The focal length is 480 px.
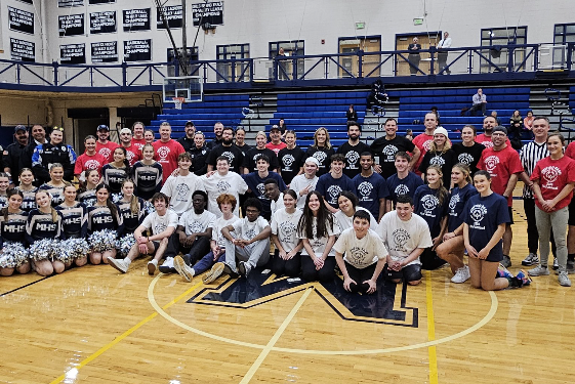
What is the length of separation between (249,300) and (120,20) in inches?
811

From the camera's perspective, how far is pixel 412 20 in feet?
61.8

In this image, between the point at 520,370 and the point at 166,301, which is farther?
the point at 166,301

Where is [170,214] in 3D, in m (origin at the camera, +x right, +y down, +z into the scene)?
(-1.60, 0.31, 6.44)

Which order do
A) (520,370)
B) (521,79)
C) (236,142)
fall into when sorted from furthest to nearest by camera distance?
(521,79)
(236,142)
(520,370)

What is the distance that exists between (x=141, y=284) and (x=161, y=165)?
8.23 feet

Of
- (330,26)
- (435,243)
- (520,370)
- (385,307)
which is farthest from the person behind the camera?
(330,26)

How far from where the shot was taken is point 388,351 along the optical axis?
3902mm

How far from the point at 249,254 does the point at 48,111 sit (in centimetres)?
2037

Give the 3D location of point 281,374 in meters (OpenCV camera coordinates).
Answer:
(-0.05, 1.34, 3.52)

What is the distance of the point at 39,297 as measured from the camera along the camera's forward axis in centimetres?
512

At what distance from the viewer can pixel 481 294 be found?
208 inches

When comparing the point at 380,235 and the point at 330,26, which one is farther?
the point at 330,26

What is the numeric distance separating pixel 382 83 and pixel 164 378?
1578cm

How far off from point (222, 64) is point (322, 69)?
424 centimetres

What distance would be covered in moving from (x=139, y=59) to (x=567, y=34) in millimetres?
17591

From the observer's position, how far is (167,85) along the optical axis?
18.9 m

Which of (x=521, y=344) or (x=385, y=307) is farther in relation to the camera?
(x=385, y=307)

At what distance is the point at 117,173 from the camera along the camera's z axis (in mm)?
7115

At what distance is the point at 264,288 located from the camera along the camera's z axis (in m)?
5.49

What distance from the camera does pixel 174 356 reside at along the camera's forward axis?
12.4ft

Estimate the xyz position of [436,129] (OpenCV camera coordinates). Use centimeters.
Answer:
(206, -87, 668)

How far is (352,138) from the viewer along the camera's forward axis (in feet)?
23.2
